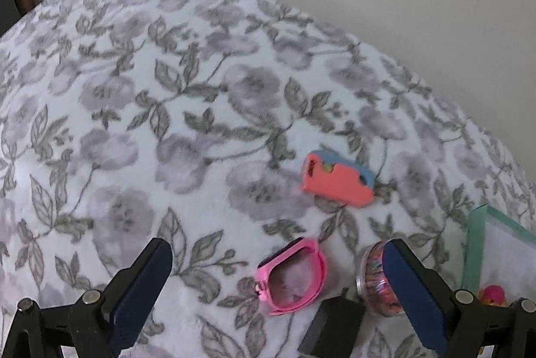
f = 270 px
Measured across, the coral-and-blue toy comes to 4.2cm.
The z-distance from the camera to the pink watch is 21.0cm.
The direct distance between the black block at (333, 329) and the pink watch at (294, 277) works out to 5.9cm.
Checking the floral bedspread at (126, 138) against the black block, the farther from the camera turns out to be the floral bedspread.
